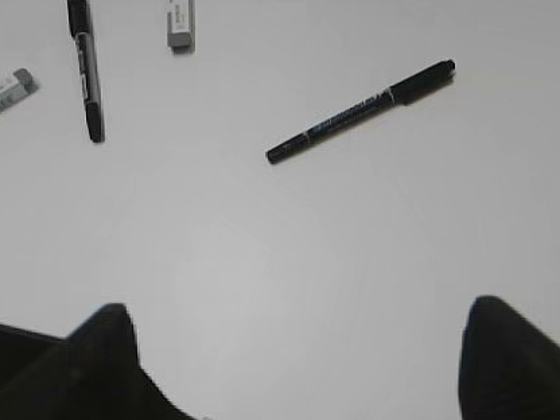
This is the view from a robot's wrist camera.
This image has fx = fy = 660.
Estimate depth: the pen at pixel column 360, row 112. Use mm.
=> Around 416 millimeters.
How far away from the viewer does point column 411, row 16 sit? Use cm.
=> 46.2 centimeters, roughly.
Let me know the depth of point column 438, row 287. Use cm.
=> The depth is 35.9 centimeters.
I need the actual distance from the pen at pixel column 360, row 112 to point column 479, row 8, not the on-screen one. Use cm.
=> Best guess: 12.7 centimeters.
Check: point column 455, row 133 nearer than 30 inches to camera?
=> Yes
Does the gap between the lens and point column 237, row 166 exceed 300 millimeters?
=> Yes
